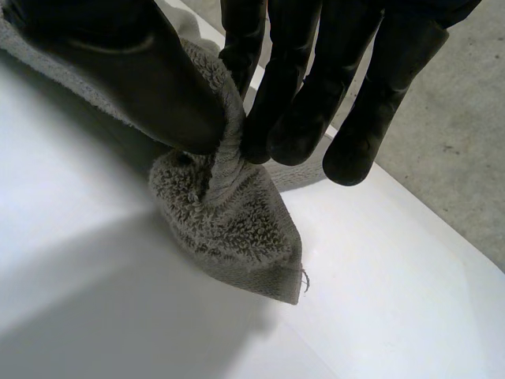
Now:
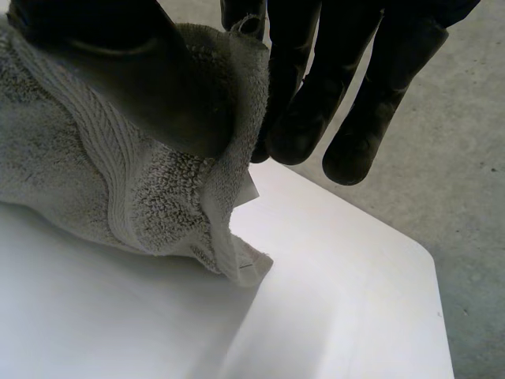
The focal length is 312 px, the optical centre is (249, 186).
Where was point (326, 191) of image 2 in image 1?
[393, 180]
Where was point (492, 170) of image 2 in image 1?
out of view
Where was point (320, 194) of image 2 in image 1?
[390, 181]
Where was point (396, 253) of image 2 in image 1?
[480, 268]
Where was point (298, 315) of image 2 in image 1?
[418, 325]
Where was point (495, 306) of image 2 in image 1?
out of view
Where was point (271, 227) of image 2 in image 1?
[355, 200]
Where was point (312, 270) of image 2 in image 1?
[413, 266]
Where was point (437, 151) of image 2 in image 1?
out of view
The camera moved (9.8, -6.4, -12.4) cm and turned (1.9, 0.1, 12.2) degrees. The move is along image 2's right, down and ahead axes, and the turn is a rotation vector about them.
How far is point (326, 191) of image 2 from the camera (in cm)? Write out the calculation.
In image 1: (393, 180)
Lens distortion: small
With the camera's turn undone = (393, 180) rotated by (-1.9, -0.1, -12.2) degrees = (389, 160)
Disparity in x = 389 - 326 = 63 px
Pixels from centre = 389 - 249 = 140 px
Depth = (focal length · move right - pixels from centre · move ahead) / disparity = (312 · 9.8 - 140 · (-12.4)) / 63 = (3057.6 - (-1736)) / 63 = 4793.6 / 63 = 76.1 cm
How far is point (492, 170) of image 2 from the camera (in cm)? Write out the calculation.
In image 1: out of view, so can't triangulate
Depth by eye ≈ 60.8 cm
